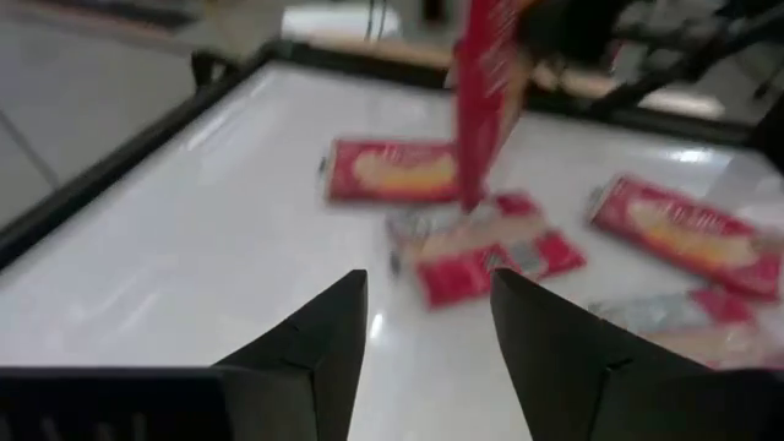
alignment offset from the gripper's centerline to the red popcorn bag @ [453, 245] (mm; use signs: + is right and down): (40, 81)
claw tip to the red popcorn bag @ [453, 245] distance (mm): 242
